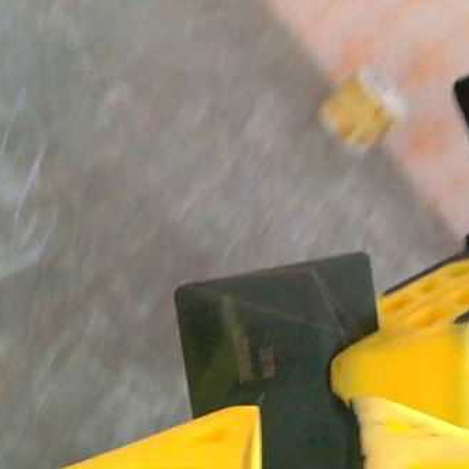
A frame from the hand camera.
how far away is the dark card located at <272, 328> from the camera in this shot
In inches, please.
5.5 inches
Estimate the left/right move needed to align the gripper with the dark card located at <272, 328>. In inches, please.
left by 0.3 inches
